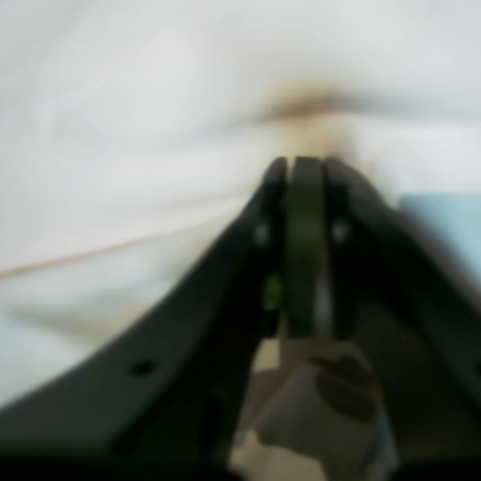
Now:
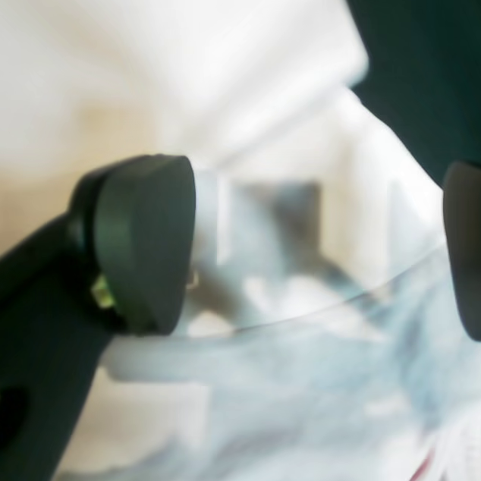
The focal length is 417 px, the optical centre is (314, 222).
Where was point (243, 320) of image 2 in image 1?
hidden
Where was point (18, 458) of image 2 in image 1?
on the gripper
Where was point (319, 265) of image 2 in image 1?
hidden
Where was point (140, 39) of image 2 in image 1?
out of view
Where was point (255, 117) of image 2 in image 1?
[163, 47]
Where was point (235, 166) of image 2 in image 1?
[153, 112]
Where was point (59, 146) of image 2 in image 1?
out of view
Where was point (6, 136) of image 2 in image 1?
out of view
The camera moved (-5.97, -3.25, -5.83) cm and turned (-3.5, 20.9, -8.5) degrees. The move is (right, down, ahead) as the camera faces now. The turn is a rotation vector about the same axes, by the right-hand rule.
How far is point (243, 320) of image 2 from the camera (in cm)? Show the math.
In image 1: hidden, so can't triangulate
Depth ~ 17.7 cm
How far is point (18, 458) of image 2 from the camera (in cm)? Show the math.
In image 1: it moves with the camera, so can't triangulate
Depth ~ 6.1 cm
